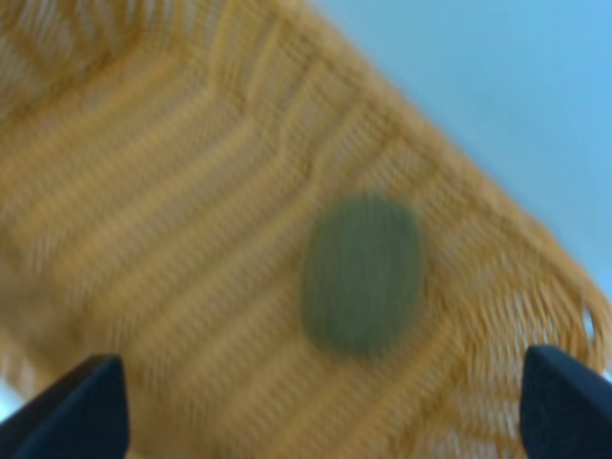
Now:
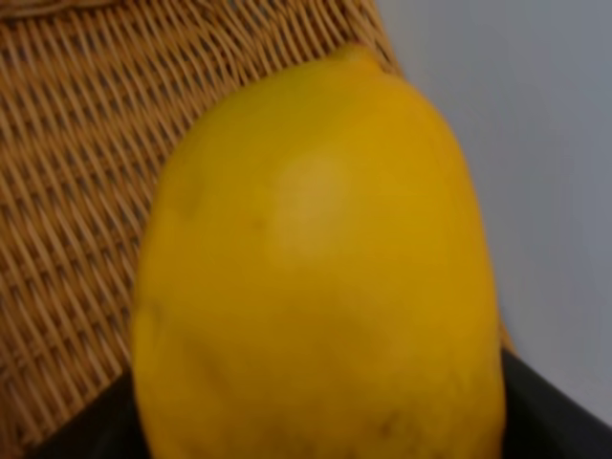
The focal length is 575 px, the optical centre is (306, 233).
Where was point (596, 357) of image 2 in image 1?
out of view
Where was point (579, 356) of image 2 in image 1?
out of view
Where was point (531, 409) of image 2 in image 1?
on the gripper
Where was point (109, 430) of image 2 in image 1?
on the gripper
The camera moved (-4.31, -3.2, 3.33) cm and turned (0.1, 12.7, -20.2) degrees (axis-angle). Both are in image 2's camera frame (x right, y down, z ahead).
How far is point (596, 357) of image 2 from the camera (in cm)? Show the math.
In image 1: out of view, so can't triangulate
Estimated depth ≈ 26.5 cm
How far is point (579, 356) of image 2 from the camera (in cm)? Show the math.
In image 1: out of view, so can't triangulate
Estimated depth ≈ 26.7 cm
